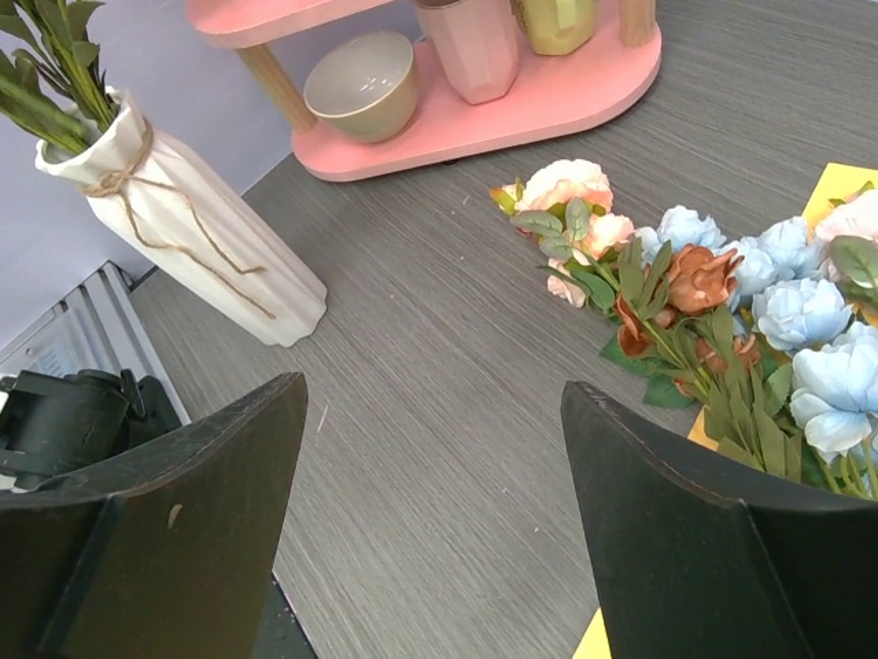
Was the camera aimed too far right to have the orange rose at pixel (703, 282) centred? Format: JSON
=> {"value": "no"}
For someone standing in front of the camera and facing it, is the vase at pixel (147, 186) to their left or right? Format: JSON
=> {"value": "right"}
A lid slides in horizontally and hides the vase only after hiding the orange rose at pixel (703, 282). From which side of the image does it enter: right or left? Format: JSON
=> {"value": "right"}
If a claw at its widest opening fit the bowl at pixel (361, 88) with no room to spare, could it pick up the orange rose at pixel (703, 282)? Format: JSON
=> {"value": "yes"}
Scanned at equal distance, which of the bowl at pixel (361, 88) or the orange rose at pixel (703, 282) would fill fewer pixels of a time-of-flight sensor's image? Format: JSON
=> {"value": "the orange rose"}
